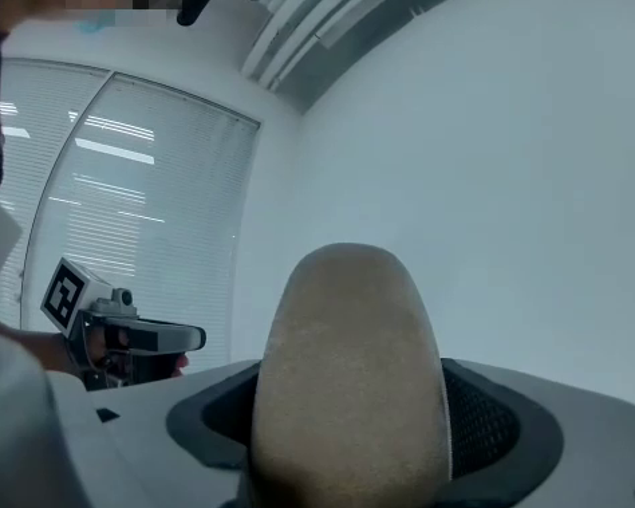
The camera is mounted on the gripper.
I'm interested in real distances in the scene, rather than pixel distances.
How far are point column 347, row 397 and point column 389, row 97 from each other? Round it. Use a full sentence.
=> The estimated distance from point column 389, row 97 to point column 347, row 397 is 1.07 m.
in the picture how much farther away point column 366, row 113 is than point column 347, row 397
Round it. Use a full sentence.
=> The depth offset of point column 366, row 113 relative to point column 347, row 397 is 0.79 m.
Are the camera and point column 273, row 271 less than 2 m apart? Yes or no?
=> yes
Could you tell me how far apart point column 366, row 113 and point column 365, row 168 really are? Round it. Use a full sentence.
=> Measured in 3D, the distance from point column 366, row 113 to point column 365, row 168 is 0.34 m.
